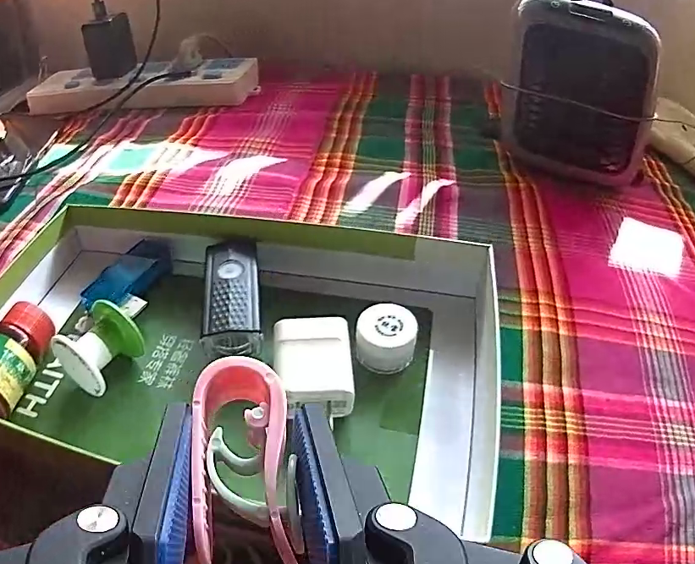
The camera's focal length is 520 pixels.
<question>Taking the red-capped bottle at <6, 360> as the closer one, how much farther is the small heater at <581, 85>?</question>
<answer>0.131 meters</answer>
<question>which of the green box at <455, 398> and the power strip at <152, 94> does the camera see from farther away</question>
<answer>the power strip</answer>
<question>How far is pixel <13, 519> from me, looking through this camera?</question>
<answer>0.166 meters</answer>
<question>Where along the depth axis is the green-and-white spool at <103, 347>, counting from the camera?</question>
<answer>0.208 meters</answer>
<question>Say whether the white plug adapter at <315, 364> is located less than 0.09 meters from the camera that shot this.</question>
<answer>no</answer>
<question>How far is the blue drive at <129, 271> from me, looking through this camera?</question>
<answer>0.257 meters</answer>
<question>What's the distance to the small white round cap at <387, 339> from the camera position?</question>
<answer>0.224 meters</answer>
